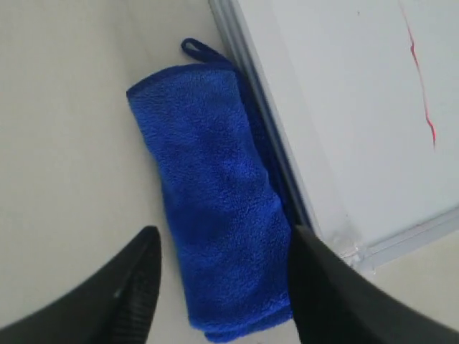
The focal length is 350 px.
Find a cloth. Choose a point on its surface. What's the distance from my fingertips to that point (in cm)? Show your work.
Where the fingertips would meet: pixel (227, 251), depth: about 12.0 cm
Cloth: pixel (228, 223), depth: about 18.8 cm
Forward = object depth - fingertip depth = 18.8 - 12.0 = 6.8 cm
Right of the fingertips: about 0.0 cm
Down from the fingertips: about 0.3 cm
Distance = sqrt(forward^2 + right^2 + down^2) = sqrt(6.8^2 + 0.0^2 + 0.3^2) = 6.8 cm
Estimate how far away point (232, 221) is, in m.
0.188
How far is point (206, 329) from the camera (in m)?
0.187
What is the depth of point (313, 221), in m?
0.223
